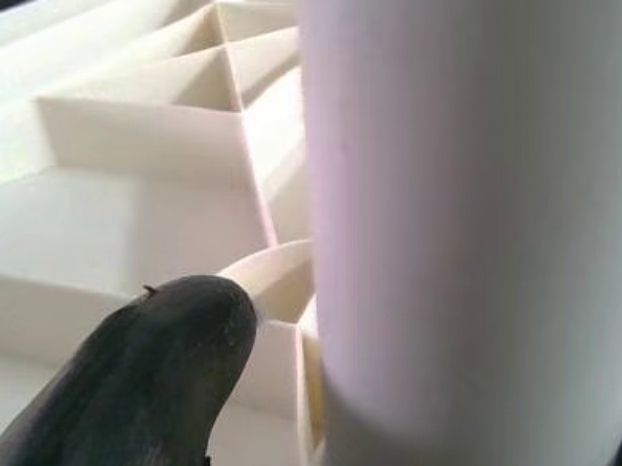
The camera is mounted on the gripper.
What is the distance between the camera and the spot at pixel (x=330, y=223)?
about 7 centimetres

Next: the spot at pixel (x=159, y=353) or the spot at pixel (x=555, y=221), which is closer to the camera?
the spot at pixel (x=555, y=221)

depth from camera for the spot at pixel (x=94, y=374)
about 7 centimetres

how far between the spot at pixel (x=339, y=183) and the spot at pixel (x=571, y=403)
about 3 centimetres

